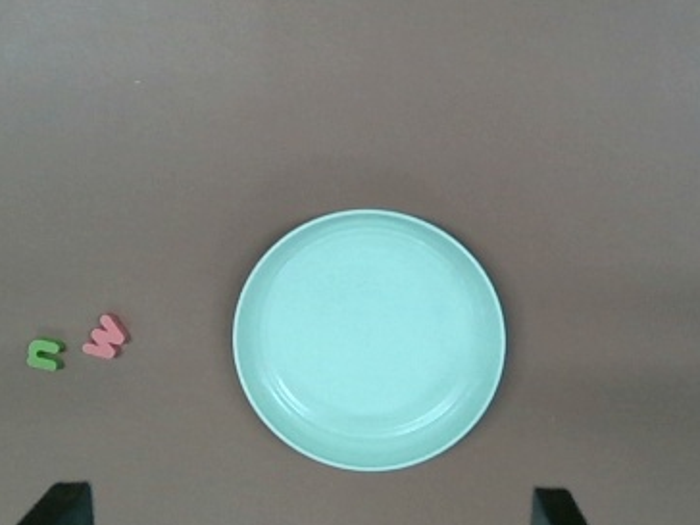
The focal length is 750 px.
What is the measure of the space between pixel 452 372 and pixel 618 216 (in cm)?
16.7

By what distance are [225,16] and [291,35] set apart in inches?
1.92

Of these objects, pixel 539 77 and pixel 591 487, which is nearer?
pixel 539 77

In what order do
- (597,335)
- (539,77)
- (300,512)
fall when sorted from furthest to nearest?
1. (300,512)
2. (597,335)
3. (539,77)

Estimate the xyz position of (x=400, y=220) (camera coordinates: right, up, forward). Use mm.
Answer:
(36, 31, 530)

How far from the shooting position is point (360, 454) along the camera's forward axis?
1.888 ft

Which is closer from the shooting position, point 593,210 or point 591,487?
point 593,210

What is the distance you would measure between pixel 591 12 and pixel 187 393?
41.3 cm

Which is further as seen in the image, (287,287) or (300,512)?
(300,512)

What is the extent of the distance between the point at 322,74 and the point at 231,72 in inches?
2.58

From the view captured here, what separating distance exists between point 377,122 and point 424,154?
0.134 feet

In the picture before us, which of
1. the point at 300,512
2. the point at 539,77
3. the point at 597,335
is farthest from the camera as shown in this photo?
the point at 300,512

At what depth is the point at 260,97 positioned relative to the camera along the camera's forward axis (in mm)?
537

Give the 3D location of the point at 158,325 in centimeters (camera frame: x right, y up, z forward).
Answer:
(-14.7, -4.8, 57.9)

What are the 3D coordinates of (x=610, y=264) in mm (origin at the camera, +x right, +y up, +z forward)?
(192, -1, 543)

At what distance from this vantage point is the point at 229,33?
52.9 cm

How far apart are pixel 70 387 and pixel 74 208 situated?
5.64 inches

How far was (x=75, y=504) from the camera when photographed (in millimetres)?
143

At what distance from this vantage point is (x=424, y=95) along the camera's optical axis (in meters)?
0.53

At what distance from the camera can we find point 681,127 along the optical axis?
51.9 centimetres

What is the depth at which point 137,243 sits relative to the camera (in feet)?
1.86

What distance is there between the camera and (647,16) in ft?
1.66

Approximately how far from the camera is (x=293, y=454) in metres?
0.59
